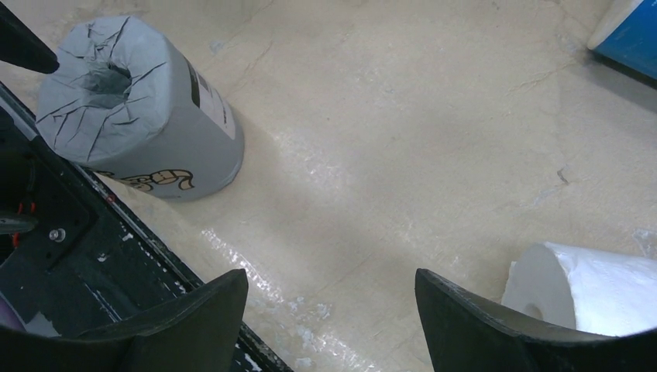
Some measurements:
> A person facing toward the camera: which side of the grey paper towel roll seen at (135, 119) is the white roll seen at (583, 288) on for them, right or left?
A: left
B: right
A
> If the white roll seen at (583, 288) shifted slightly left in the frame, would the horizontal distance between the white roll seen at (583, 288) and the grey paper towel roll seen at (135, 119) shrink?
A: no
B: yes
B
